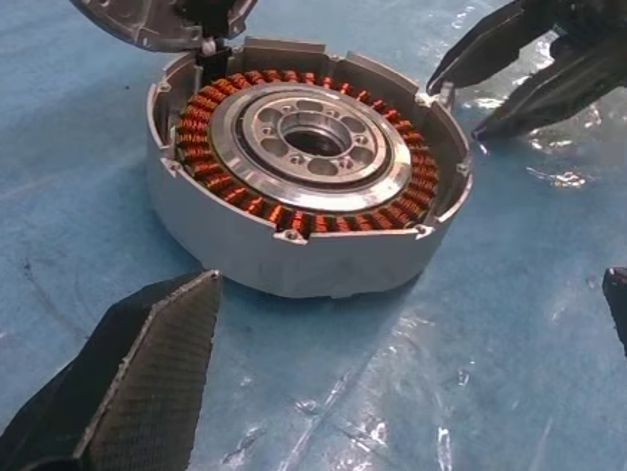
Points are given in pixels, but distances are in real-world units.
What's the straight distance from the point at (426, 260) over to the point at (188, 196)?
Approx. 2.7 inches
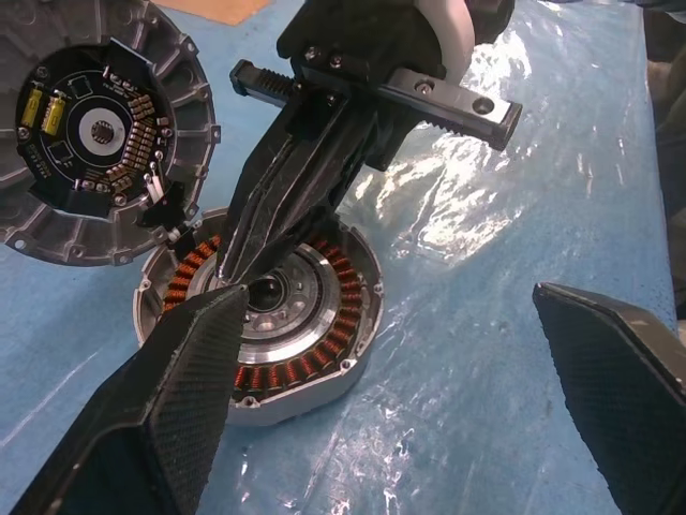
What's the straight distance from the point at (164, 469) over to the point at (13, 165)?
Approx. 4.3 inches
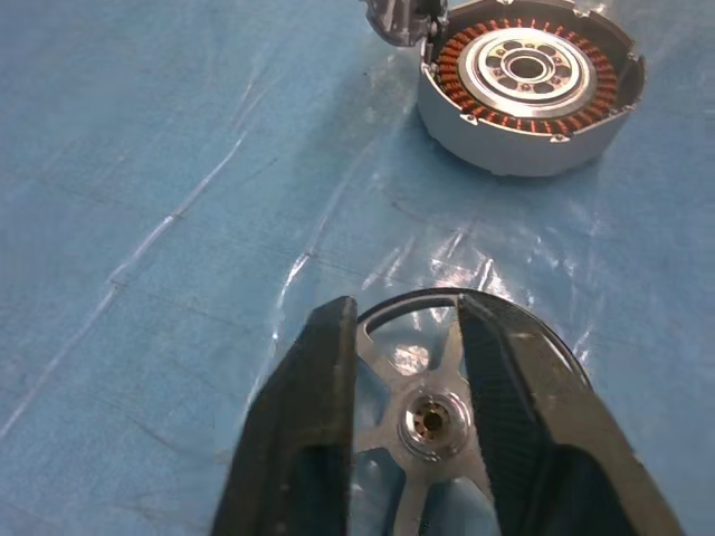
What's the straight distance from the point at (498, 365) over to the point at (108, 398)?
Approx. 5.5 inches
